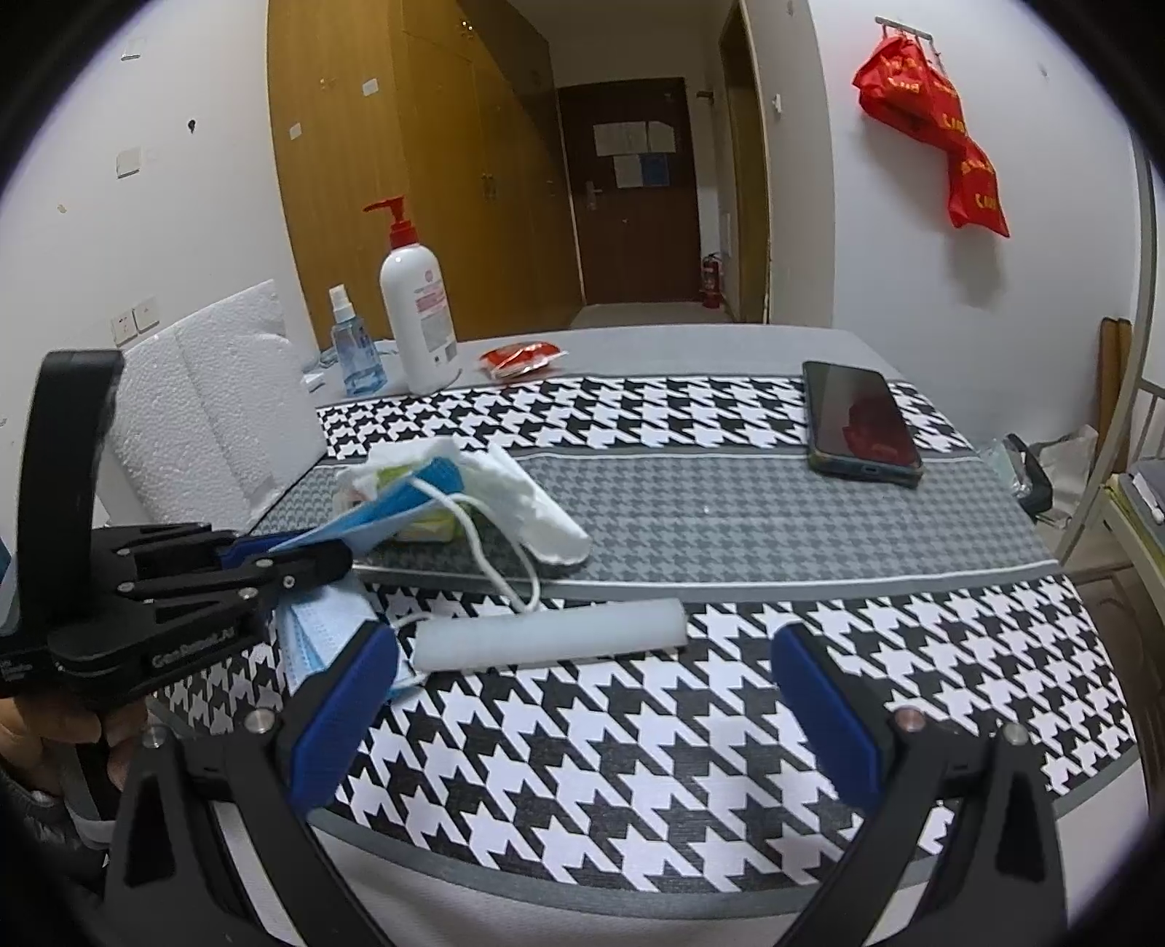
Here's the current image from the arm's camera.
If the camera's far clipping plane were pulled steadily inward, which of the phone or the white foam bar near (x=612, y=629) would get clipped first? the phone
From the camera's view, the space between the white foam bar and the phone lies on which side of the white foam bar, left or right? right
Under the convention that brightness falls off with distance from the lens in a depth image, which object shows up more dimly, the phone or the white foam bar? the phone
To tow the phone further from the centre of the photo, which side of it should the rope be tied to, right or left? right
